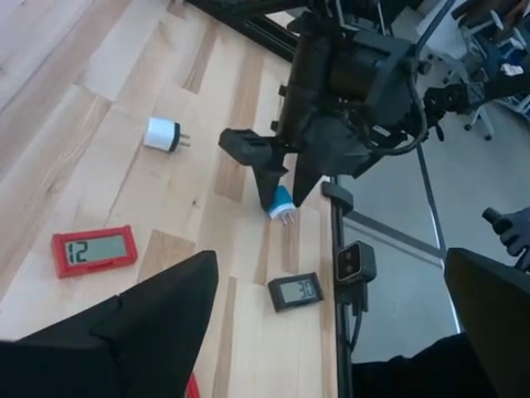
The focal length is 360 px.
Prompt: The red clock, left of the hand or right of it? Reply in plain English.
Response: To reach the red clock, the hand has to go left.

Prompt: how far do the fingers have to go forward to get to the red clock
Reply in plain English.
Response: In the pointing direction, the distance still to close between the jaws and the red clock is 185 millimetres.

